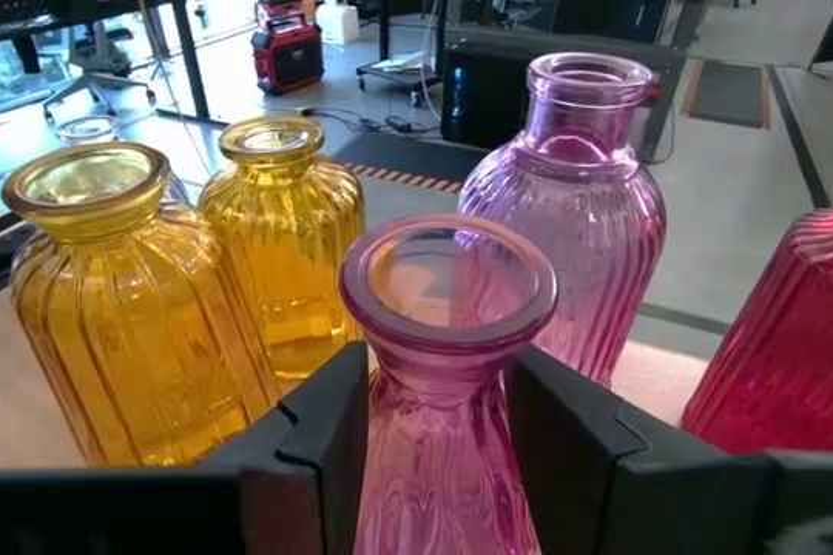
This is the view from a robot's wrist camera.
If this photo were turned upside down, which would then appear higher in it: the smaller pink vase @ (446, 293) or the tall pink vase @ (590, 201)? The smaller pink vase.
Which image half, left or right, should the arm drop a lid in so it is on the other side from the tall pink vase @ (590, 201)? Left.
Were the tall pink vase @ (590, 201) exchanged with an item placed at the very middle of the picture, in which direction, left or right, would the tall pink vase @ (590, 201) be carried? Left.
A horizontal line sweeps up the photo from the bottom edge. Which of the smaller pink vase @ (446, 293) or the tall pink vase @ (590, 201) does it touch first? The smaller pink vase.
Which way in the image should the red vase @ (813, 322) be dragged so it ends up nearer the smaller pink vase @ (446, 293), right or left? Left.
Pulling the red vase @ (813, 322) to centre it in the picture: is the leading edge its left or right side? Left.
